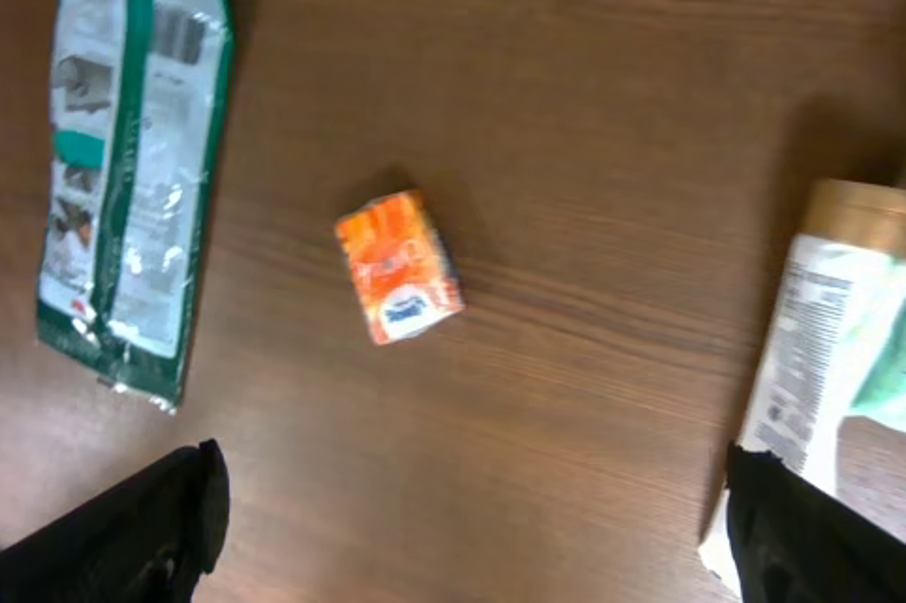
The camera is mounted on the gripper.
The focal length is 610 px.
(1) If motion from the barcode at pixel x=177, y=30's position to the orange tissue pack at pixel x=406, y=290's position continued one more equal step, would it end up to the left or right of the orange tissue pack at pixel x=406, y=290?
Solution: Right
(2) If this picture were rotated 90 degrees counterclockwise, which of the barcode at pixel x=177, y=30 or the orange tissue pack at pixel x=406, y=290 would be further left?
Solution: The barcode
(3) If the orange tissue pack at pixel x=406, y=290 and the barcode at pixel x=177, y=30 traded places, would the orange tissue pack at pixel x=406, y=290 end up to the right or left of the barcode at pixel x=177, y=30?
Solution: Left
